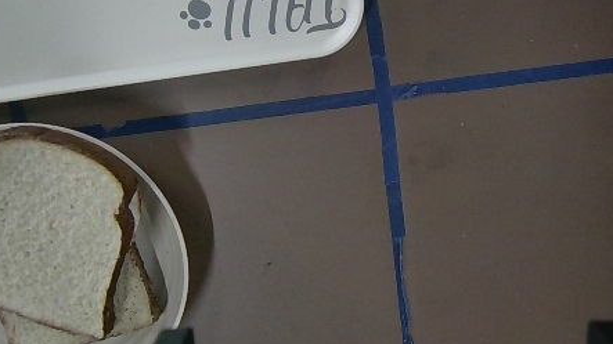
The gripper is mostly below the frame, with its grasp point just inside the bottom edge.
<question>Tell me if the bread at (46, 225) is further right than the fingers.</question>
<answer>No.</answer>
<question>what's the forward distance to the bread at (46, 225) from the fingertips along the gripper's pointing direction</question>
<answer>23.9 centimetres.</answer>
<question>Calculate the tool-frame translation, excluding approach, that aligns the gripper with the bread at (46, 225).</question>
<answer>Left: 19.9 centimetres, then down: 4.1 centimetres.</answer>
